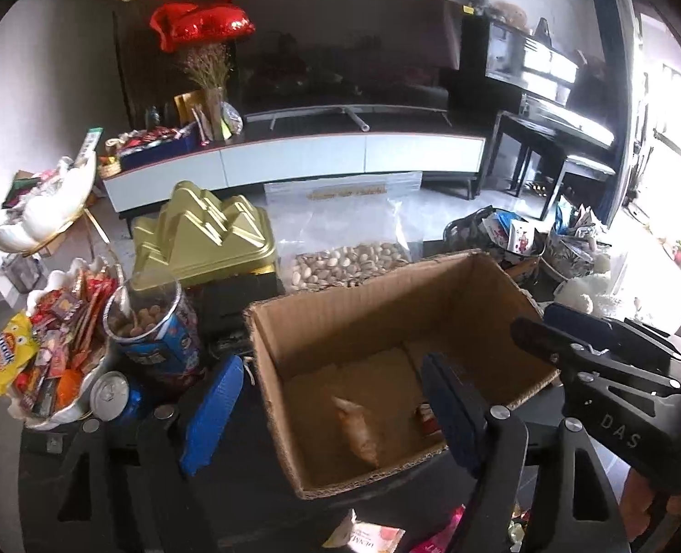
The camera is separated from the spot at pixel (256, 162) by 1121 mm.
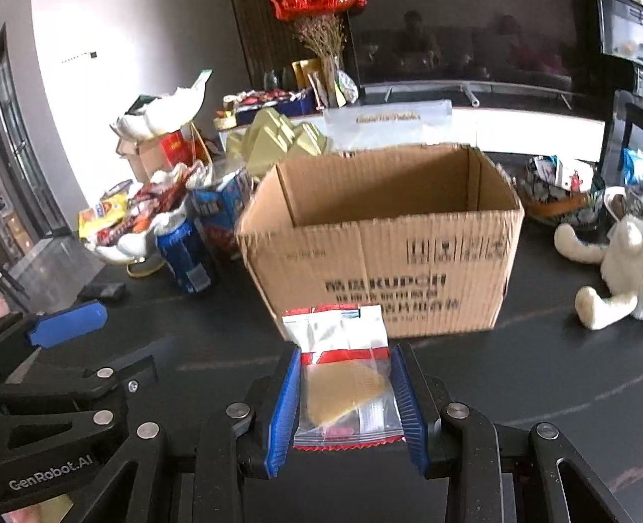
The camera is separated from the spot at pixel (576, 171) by 341 mm.
